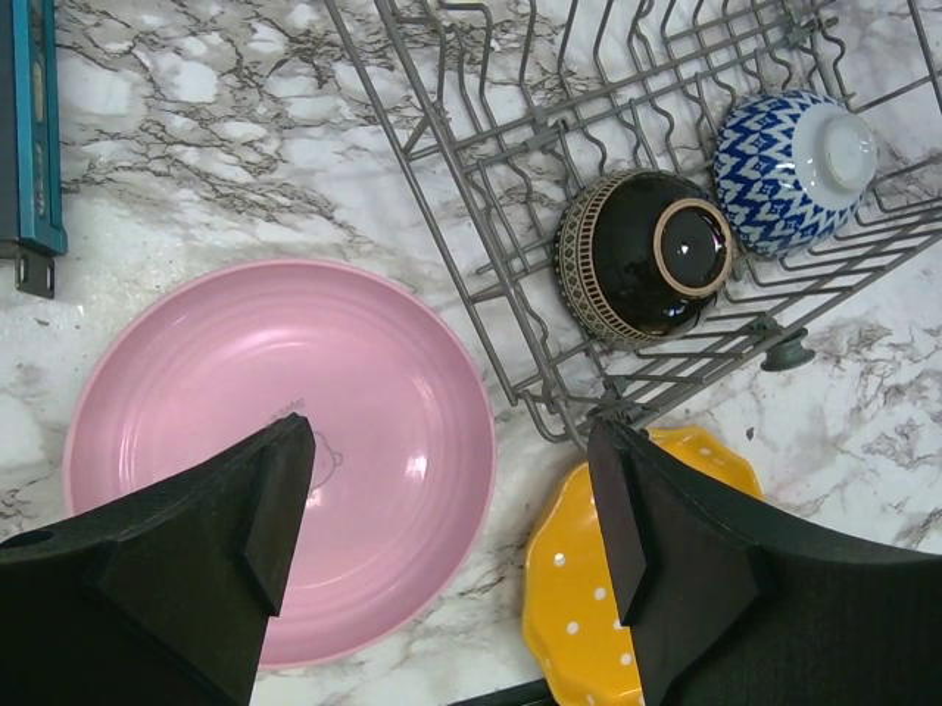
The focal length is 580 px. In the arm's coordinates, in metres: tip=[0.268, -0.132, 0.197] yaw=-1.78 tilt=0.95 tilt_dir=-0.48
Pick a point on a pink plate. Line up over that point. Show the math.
Pink plate: pixel (259, 341)
Spot straight below the gripper: (351, 403)
Offset right in the image ≈ -0.046 m
Offset up in the image ≈ 0.032 m
Image right, in the arm's axes = (cos(yaw), sin(yaw)) = (cos(-1.78), sin(-1.78)) = (-0.208, -0.978)
Image up, in the arm's axes = (-sin(yaw), cos(yaw)) = (0.978, -0.208)
Move = offset right × image right + offset up × image up = -0.046 × (-0.208, -0.978) + 0.032 × (0.978, -0.208) = (0.041, 0.038) m
New position = tip + move = (0.268, -0.132) + (0.041, 0.038) = (0.309, -0.094) m
Distance to move = √(0.041² + 0.038²) = 0.056 m
Lined up already (within 0.02 m)? 0.056 ≥ 0.02, so no
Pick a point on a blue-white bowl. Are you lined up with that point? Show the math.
Blue-white bowl: pixel (797, 158)
Spot straight below the gripper: (351, 403)
Offset right in the image ≈ 0.268 m
Offset up in the image ≈ 0.150 m
Image right, in the arm's axes = (cos(yaw), sin(yaw)) = (cos(-1.78), sin(-1.78)) = (-0.208, -0.978)
Image up, in the arm's axes = (-sin(yaw), cos(yaw)) = (0.978, -0.208)
Move = offset right × image right + offset up × image up = 0.268 × (-0.208, -0.978) + 0.150 × (0.978, -0.208) = (0.091, -0.293) m
New position = tip + move = (0.268, -0.132) + (0.091, -0.293) = (0.359, -0.425) m
Distance to move = √(0.091² + (-0.293)²) = 0.307 m
Lined up (within 0.02 m)? 0.307 ≥ 0.02, so no
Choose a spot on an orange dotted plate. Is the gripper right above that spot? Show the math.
Orange dotted plate: pixel (577, 639)
Spot straight below the gripper: (351, 403)
Offset right in the image ≈ 0.144 m
Offset up in the image ≈ -0.153 m
Image right, in the arm's axes = (cos(yaw), sin(yaw)) = (cos(-1.78), sin(-1.78)) = (-0.208, -0.978)
Image up, in the arm's axes = (-sin(yaw), cos(yaw)) = (0.978, -0.208)
Move = offset right × image right + offset up × image up = 0.144 × (-0.208, -0.978) + (-0.153) × (0.978, -0.208) = (-0.180, -0.109) m
New position = tip + move = (0.268, -0.132) + (-0.180, -0.109) = (0.088, -0.241) m
Distance to move = √((-0.180)² + (-0.109)²) = 0.210 m
Lined up (within 0.02 m)? 0.210 ≥ 0.02, so no
